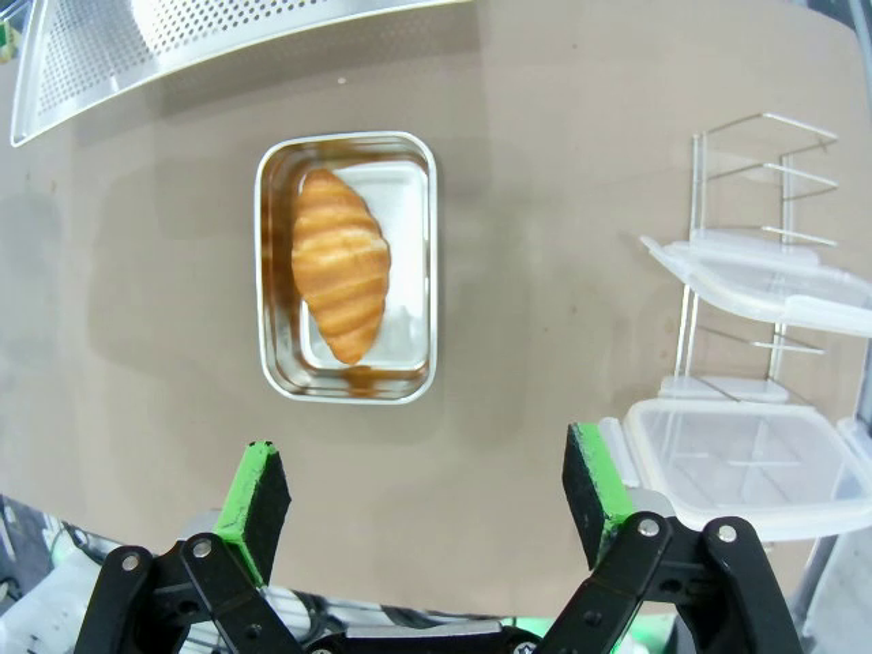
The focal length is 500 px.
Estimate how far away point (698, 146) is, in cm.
33.5
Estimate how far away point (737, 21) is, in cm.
30.8
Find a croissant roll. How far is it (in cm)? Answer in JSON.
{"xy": [341, 255], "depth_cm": 33.6}
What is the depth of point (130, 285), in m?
0.41
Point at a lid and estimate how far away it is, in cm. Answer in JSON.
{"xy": [770, 463], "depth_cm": 27.4}
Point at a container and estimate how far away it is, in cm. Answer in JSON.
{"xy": [388, 166], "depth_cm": 36.5}
